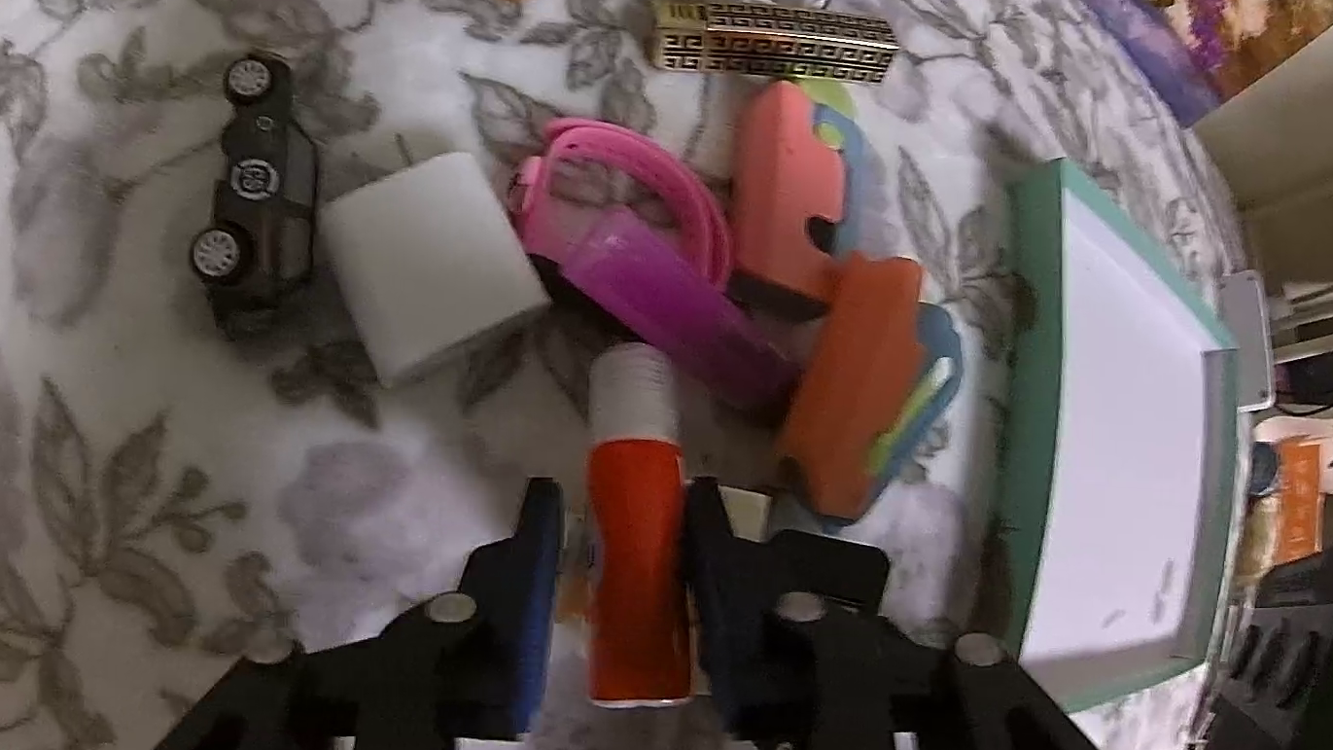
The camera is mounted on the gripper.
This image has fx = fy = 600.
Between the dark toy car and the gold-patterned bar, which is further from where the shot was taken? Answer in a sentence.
Of the gold-patterned bar and the dark toy car, the more distant from the viewpoint is the gold-patterned bar.
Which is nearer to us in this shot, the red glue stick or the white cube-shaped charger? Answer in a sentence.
Of the red glue stick and the white cube-shaped charger, the camera is closer to the red glue stick.
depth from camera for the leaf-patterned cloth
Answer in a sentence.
Along the camera's viewing axis, the leaf-patterned cloth is 13 centimetres out.
